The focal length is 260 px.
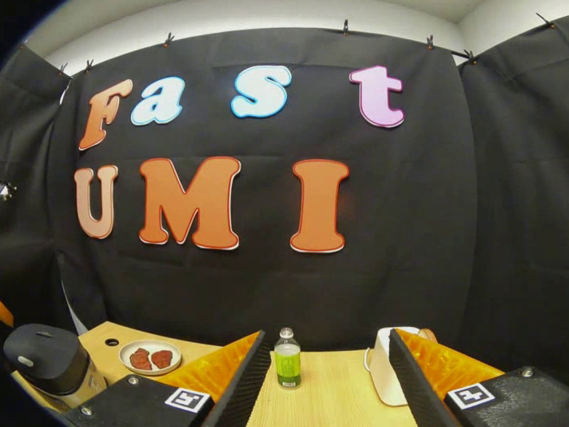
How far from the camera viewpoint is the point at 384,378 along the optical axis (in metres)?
0.416

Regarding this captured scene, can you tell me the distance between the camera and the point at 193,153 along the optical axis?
0.801m

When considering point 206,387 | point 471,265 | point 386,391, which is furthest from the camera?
point 471,265

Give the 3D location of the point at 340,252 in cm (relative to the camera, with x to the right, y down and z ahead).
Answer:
(17.3, 13.7, 77.4)

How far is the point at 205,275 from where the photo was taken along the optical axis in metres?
0.796

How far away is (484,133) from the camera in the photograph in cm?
74.6

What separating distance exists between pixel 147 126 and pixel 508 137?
1.305 metres

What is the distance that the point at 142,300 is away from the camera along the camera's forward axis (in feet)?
2.640

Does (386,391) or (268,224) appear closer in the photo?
(386,391)

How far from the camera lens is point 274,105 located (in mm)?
813

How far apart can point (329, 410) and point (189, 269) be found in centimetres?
63.5

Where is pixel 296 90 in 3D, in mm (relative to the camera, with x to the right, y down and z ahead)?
(28, -494, 818)

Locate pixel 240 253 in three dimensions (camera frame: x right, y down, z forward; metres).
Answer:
(-0.141, 0.139, 0.790)

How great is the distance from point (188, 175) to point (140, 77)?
55.7 cm

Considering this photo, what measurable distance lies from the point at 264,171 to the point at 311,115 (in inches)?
10.57

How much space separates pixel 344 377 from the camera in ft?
1.797

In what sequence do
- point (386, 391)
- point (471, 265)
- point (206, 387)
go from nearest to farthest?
point (206, 387) → point (386, 391) → point (471, 265)

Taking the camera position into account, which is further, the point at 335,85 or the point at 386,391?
the point at 335,85

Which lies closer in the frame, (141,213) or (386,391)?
(386,391)

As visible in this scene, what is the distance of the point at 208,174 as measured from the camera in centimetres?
79.3

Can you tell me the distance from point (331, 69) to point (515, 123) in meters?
0.741

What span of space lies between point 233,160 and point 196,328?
2.198 ft

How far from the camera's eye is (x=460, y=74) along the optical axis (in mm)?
886
